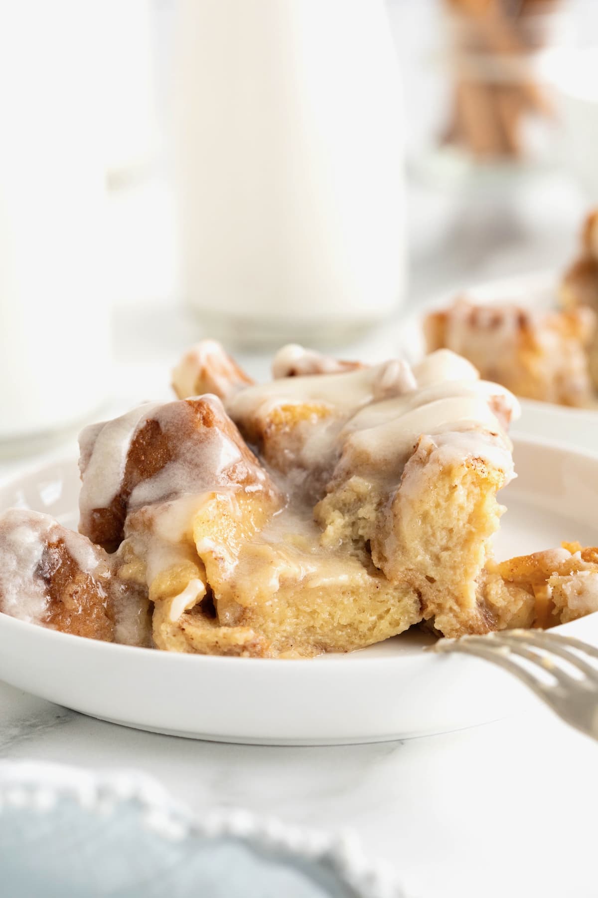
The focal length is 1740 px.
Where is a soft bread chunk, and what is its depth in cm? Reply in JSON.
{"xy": [158, 462], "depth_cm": 41.9}
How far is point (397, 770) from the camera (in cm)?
38.5
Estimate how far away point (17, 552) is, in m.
0.40
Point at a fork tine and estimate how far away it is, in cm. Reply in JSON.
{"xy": [496, 657], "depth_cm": 35.9}
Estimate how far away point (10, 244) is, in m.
0.56
